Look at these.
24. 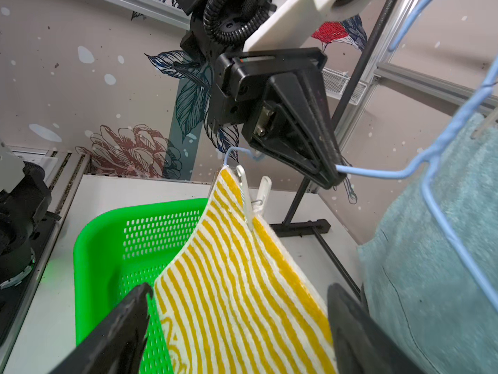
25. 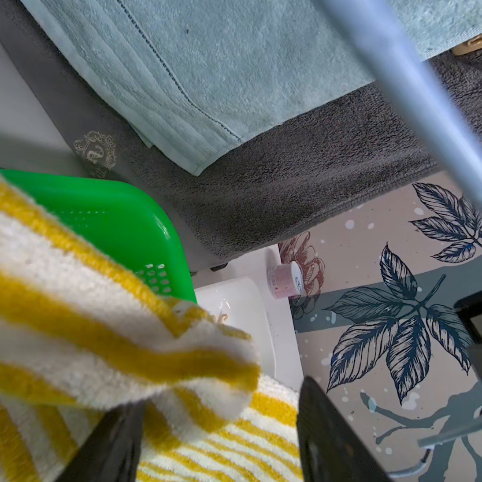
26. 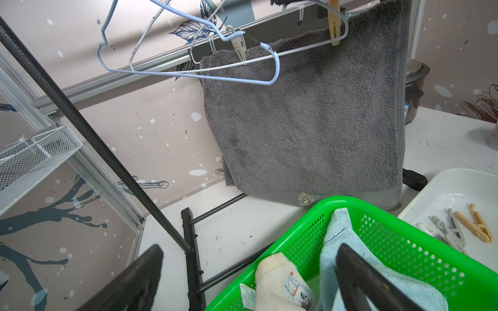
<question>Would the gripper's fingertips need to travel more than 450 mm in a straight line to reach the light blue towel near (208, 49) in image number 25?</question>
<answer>No.</answer>
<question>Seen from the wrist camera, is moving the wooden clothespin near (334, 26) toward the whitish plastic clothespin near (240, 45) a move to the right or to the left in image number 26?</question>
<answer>Left.</answer>
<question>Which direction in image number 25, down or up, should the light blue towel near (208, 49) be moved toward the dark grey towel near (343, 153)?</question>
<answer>Down.</answer>
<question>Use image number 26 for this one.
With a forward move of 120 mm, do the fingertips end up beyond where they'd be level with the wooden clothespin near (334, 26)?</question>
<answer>No.</answer>
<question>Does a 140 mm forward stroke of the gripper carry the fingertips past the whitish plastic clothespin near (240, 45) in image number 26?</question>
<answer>No.</answer>
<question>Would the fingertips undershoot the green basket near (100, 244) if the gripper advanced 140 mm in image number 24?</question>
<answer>Yes.</answer>
